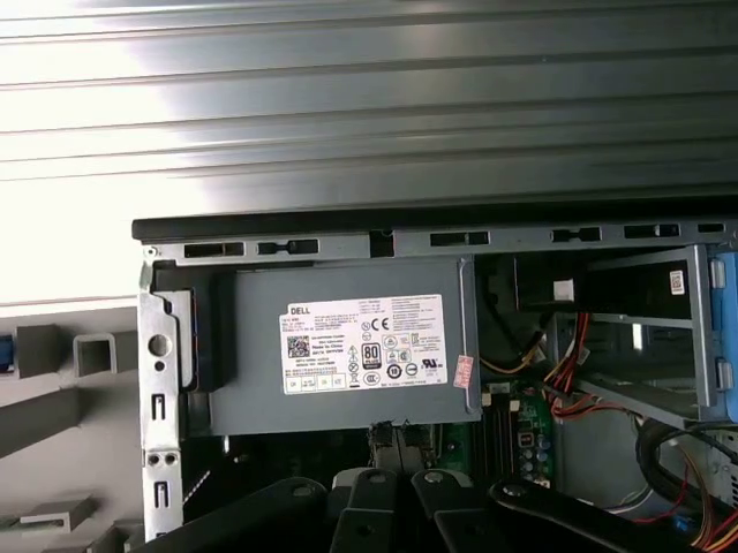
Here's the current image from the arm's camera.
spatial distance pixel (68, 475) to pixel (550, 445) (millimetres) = 379
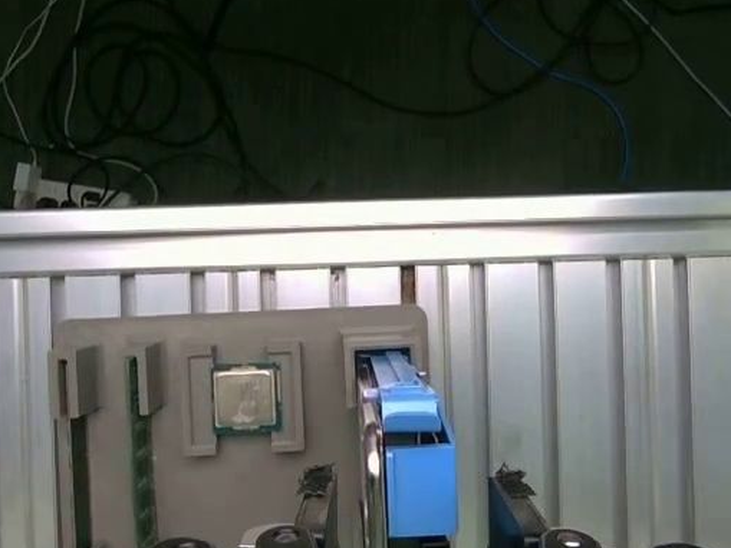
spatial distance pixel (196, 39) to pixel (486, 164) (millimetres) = 627
